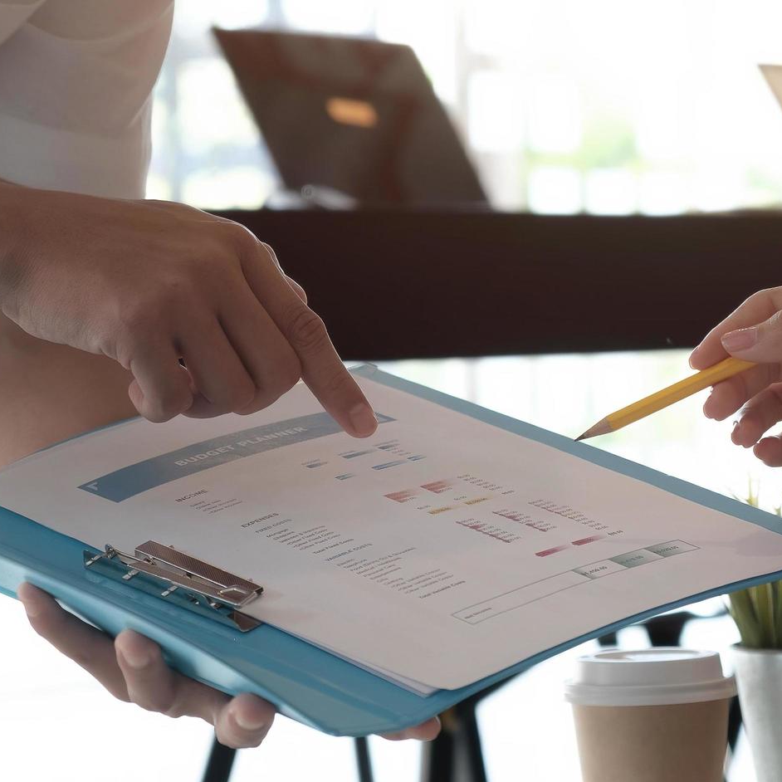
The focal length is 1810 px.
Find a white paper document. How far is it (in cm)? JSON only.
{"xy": [394, 528], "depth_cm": 70.0}
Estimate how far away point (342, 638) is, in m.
0.623
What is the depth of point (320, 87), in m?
1.136
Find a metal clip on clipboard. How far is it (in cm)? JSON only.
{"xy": [181, 581], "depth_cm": 63.3}
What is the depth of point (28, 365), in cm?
83.8
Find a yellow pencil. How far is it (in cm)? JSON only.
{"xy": [740, 366], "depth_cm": 79.6}
